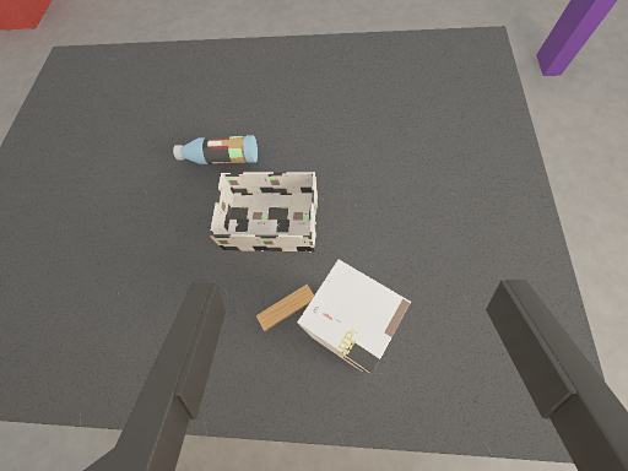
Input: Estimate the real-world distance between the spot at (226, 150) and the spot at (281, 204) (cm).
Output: 15.6 cm
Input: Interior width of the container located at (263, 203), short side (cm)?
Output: 12.0 cm
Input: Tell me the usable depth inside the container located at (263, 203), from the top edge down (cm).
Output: 6.8 cm
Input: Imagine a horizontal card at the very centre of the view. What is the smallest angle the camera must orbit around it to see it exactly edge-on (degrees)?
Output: 67 deg
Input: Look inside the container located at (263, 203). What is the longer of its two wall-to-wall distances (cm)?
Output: 16.8 cm
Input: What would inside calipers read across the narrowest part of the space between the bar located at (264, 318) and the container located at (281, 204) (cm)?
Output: 6.4 cm
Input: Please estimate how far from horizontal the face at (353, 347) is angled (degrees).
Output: 0 deg
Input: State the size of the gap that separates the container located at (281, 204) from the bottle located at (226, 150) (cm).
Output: 5.9 cm
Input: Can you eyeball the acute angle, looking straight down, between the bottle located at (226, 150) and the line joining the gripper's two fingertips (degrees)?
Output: 1 deg
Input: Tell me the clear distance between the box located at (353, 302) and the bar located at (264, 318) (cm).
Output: 3.0 cm
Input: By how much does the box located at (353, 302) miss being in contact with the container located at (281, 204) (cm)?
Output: 9.1 cm
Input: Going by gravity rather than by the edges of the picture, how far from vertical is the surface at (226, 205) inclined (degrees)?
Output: 2 deg
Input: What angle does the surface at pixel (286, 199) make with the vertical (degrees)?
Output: 87 deg
